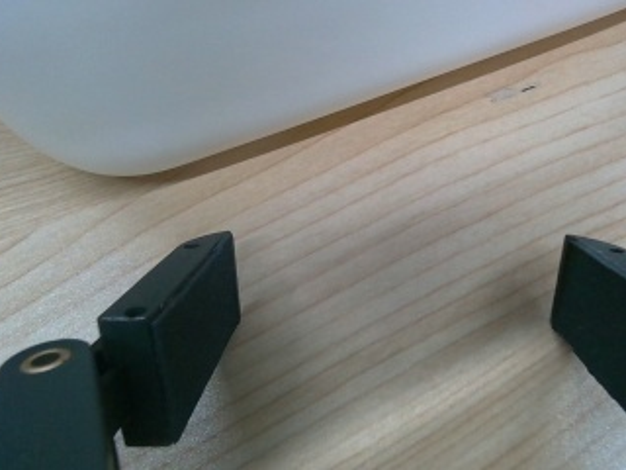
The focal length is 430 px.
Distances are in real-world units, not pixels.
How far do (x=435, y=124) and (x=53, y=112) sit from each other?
99mm

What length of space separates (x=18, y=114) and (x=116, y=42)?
29mm

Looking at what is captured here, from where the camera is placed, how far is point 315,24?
0.100 m

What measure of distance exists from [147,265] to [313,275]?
4.3 cm

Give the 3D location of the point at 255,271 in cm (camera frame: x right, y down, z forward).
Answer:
(-1.5, 0.9, 11.1)

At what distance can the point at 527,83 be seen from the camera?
0.135 meters

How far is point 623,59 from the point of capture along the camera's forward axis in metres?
0.137

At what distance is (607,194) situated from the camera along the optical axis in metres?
0.113

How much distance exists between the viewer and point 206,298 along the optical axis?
0.079 meters

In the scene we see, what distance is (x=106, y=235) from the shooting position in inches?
4.69

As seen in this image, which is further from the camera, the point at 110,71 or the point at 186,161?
the point at 186,161

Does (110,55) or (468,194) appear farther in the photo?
(468,194)

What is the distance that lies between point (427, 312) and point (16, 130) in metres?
0.104

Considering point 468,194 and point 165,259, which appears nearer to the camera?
point 165,259

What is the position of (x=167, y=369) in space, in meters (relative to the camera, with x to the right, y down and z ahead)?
(-0.022, 0.020, 0.066)

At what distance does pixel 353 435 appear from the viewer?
91 mm

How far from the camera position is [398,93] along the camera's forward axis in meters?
0.137

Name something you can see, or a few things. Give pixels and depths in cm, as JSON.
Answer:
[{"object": "bin wall", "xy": [233, 79], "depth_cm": 10.4}]
